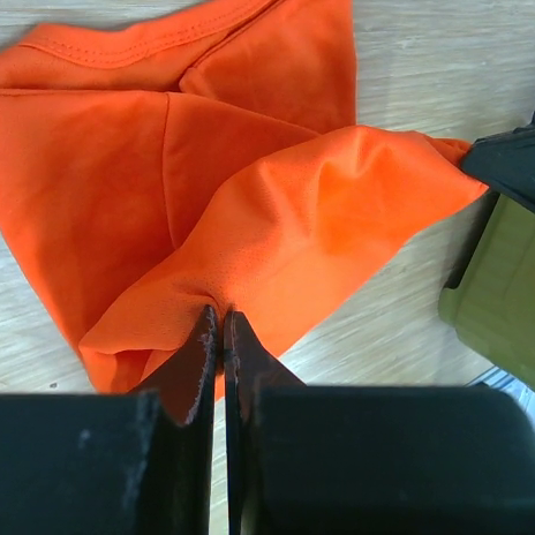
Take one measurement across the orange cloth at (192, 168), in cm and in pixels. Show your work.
True size ≈ 21.9 cm
Edges: (20, 267), (354, 76)
Apparent size = √((354 − 20)² + (267 − 76)²) = 385 px
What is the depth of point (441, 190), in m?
0.204
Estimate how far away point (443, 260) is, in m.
0.451
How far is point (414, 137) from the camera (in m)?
0.201
